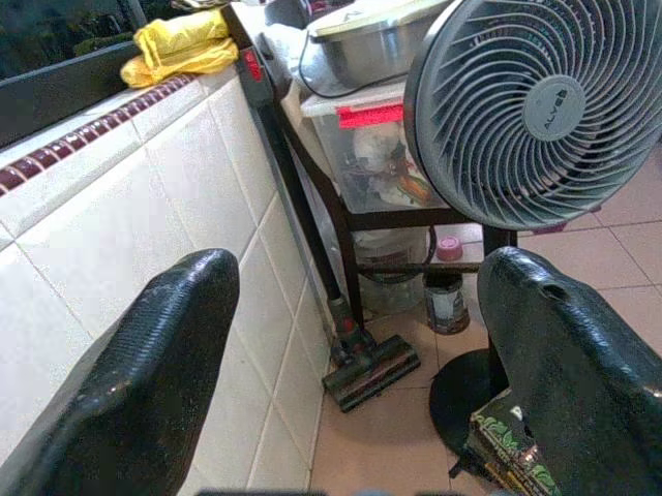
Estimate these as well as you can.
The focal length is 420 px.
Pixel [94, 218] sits 16 in from the camera.
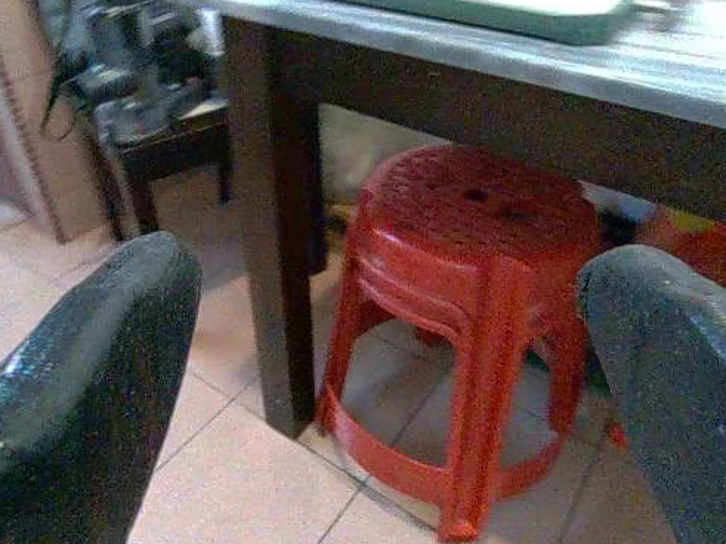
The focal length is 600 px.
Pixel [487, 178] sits 30 in from the camera.
